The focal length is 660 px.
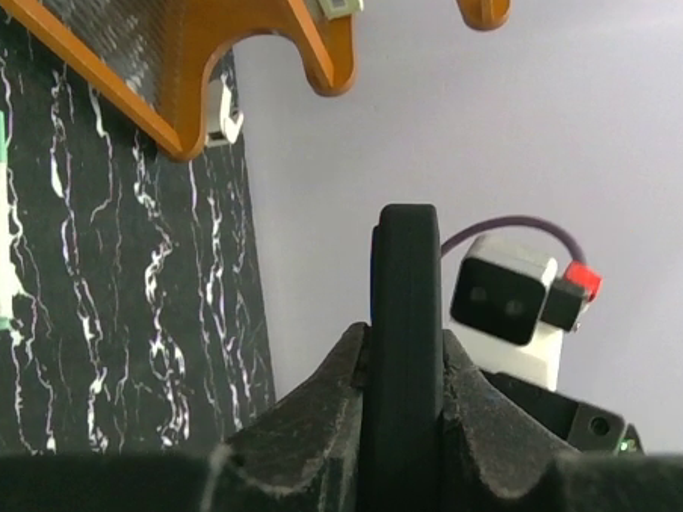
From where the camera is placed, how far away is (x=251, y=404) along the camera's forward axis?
713mm

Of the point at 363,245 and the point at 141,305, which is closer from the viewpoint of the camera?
the point at 141,305

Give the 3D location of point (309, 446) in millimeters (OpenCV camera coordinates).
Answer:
(-4, 24, 83)

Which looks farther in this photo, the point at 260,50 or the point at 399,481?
the point at 260,50

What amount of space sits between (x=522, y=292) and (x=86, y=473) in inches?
10.74

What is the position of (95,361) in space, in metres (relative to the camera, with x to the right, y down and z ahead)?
(-0.164, 0.072, 0.460)

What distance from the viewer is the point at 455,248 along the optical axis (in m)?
0.754

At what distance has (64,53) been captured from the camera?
43.0cm

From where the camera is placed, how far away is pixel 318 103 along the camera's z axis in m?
0.796

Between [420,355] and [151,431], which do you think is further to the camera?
[151,431]

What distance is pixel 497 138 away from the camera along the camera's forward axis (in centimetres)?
74.6

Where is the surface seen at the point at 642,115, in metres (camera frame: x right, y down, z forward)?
(0.340, -0.159, 0.704)

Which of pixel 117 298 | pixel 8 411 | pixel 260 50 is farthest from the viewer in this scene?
pixel 260 50

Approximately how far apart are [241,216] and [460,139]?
0.266 m

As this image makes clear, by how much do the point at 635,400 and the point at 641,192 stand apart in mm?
241

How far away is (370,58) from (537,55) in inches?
7.64

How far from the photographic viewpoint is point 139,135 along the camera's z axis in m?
0.551

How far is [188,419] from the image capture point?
0.575 metres

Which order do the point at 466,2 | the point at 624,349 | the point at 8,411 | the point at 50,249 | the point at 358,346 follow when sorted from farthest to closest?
the point at 624,349 → the point at 466,2 → the point at 50,249 → the point at 8,411 → the point at 358,346

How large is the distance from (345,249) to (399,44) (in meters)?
0.252

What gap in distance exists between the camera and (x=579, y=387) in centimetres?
73.5

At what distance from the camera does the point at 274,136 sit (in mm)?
810

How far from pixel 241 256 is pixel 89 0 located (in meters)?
0.317
